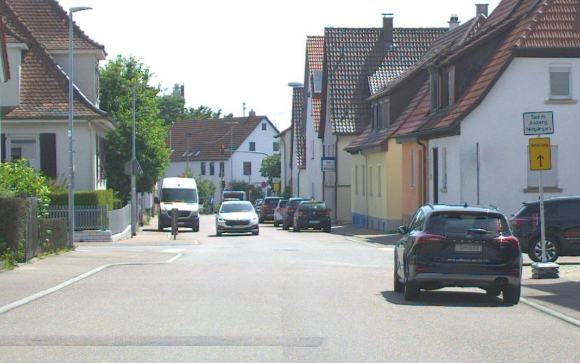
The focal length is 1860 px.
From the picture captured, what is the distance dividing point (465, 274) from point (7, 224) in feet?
41.9

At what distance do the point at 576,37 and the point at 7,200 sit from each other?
26827 mm

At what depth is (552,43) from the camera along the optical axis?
194 ft

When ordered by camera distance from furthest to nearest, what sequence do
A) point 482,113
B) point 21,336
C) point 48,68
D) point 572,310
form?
point 48,68, point 482,113, point 572,310, point 21,336

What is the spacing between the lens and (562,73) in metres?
59.5

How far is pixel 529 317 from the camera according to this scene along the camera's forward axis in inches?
1006

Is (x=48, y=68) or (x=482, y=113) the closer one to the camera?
(x=482, y=113)

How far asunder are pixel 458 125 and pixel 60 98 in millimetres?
15597

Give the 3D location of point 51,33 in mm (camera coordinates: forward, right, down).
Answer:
(71964, -9160, -5631)

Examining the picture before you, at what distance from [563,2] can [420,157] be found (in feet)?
48.5

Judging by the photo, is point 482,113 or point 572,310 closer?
point 572,310

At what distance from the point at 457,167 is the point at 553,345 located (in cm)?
4285

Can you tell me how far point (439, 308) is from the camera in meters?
27.0

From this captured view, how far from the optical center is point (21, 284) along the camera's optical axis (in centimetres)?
3152

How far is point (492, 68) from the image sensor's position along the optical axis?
210 ft

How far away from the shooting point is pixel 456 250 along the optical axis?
27.9 metres

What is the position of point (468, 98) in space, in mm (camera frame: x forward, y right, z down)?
(64214, 6176, -2870)

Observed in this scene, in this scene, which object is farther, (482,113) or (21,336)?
(482,113)

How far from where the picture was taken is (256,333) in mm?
21274

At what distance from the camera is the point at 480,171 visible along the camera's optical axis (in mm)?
59315

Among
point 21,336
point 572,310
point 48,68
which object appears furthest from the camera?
point 48,68

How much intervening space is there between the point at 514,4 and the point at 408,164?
10.1 m

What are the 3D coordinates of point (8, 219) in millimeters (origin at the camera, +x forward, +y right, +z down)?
(37641, -5650, 751)
